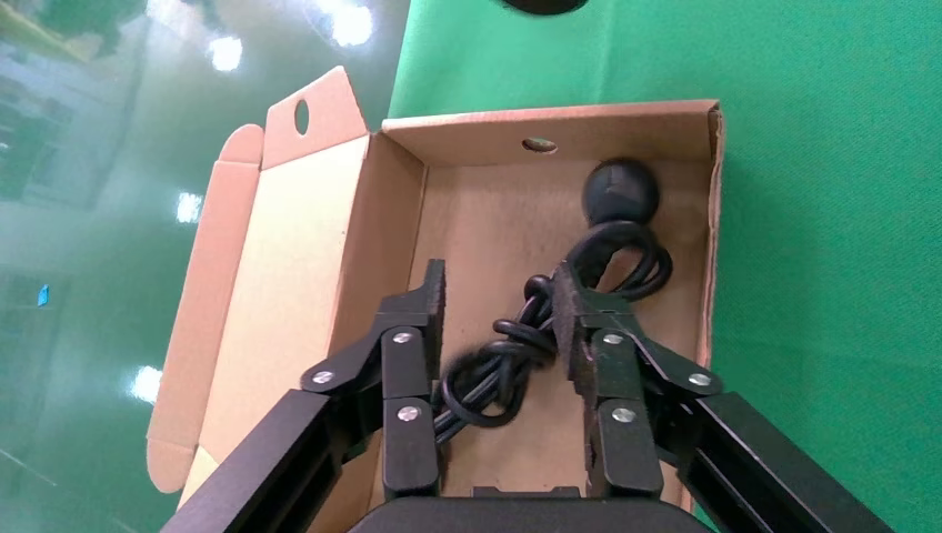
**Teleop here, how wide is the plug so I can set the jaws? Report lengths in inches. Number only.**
1.5

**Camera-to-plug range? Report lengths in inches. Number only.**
9.4

